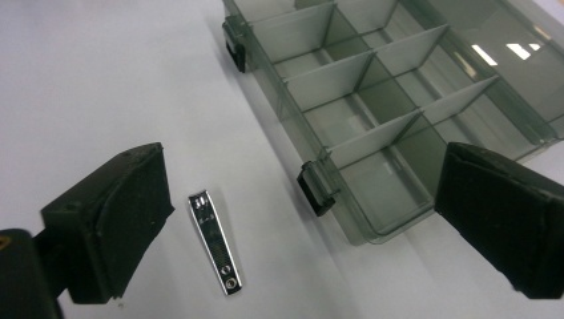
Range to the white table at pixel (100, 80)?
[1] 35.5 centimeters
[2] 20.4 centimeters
[2]
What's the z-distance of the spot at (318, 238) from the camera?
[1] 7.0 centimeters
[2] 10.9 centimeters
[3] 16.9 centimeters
[3]
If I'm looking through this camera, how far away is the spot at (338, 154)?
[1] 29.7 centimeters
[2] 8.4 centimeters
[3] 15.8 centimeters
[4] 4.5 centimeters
[3]
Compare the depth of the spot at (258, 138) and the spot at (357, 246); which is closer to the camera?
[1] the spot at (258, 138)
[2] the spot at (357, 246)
[2]
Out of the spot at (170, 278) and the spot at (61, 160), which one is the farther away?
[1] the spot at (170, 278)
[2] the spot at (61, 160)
[2]
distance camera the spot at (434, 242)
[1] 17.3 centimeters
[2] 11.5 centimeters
[1]
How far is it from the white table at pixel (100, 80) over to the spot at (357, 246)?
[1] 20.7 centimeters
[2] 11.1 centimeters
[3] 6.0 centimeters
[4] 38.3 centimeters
[1]
